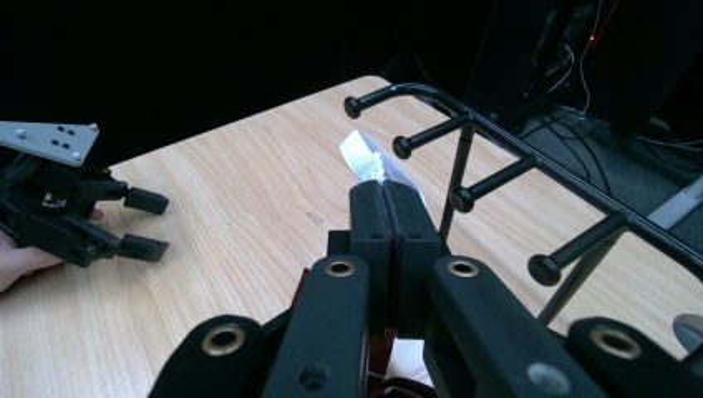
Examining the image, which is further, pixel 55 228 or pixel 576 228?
pixel 576 228

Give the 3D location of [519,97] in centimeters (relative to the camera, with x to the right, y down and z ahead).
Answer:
(71.8, -43.2, 152.5)

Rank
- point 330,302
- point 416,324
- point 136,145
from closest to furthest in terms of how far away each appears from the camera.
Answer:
point 330,302 < point 416,324 < point 136,145

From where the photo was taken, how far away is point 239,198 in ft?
1.39

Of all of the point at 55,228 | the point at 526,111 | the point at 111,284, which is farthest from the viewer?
the point at 526,111

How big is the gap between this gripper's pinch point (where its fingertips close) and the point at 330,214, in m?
0.29

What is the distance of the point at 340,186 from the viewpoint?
436 millimetres

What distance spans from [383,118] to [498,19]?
111.4cm

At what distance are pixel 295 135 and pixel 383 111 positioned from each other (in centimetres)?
14.2

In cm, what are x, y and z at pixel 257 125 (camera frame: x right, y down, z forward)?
(-13.6, -10.8, 52.9)

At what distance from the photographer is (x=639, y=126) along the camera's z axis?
1.25m

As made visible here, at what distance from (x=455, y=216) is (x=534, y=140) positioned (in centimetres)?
135.9

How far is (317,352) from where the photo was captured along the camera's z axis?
0.170 feet

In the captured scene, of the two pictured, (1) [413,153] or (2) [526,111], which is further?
(2) [526,111]

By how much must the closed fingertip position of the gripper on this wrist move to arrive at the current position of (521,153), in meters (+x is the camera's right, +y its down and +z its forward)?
(0.076, -0.029, 0.067)

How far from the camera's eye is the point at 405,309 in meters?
0.08

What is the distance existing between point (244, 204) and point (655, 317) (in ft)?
1.36

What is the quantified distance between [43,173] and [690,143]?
1.99 meters

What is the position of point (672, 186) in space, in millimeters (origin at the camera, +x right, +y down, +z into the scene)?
(1217, -46, 1354)

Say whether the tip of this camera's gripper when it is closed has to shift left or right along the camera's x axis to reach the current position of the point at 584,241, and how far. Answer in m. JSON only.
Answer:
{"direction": "right", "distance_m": 0.082}

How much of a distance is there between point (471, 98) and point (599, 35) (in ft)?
1.85

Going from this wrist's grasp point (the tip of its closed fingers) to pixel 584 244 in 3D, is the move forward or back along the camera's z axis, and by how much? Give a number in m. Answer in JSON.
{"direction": "forward", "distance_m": 0.027}

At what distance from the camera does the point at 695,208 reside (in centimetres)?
125.1

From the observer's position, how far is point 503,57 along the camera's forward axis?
1.45m

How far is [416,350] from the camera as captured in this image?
0.949 feet

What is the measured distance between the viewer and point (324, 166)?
0.46 meters

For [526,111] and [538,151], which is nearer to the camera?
[538,151]
